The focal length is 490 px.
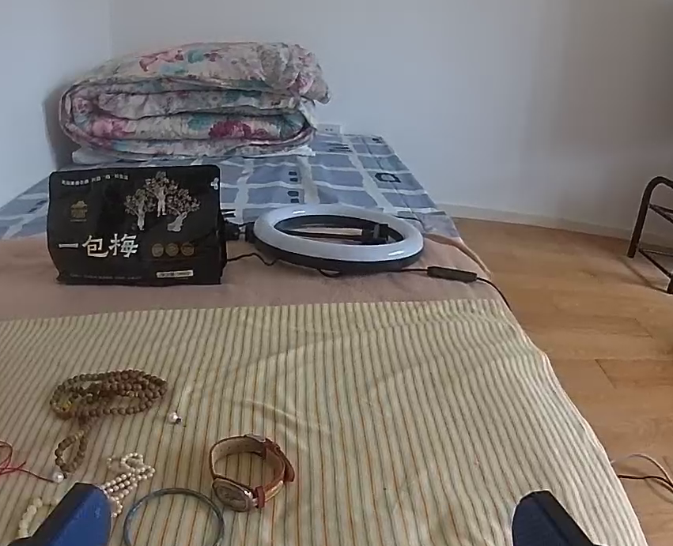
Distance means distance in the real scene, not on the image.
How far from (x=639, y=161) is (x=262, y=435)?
7.098ft

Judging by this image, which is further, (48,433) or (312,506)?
(48,433)

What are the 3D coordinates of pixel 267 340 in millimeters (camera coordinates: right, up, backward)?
(-70, -69, -490)

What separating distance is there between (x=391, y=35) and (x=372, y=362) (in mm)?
1507

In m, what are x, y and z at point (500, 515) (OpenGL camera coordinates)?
(0.124, -0.173, -0.309)

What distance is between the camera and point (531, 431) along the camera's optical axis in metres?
0.394

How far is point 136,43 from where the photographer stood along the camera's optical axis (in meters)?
1.539

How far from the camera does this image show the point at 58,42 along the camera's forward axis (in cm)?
115.9

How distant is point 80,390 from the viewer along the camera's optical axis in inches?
15.10

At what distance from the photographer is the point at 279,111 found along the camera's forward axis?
128.0cm

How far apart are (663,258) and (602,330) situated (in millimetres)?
913

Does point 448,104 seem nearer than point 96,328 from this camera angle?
No

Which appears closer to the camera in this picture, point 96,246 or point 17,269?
point 96,246

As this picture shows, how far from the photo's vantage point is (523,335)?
0.537 m

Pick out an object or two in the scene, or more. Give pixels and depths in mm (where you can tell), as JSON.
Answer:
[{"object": "white bead bracelet", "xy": [128, 479]}, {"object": "ring light", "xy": [339, 239]}, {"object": "black snack bag", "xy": [137, 236], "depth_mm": 576}, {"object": "brown-strap watch", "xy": [252, 473], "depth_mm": 336}, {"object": "thin green bangle", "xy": [175, 528]}]

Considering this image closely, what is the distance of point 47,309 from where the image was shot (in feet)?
1.711

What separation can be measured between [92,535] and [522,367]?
0.468 m

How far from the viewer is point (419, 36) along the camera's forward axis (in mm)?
1625
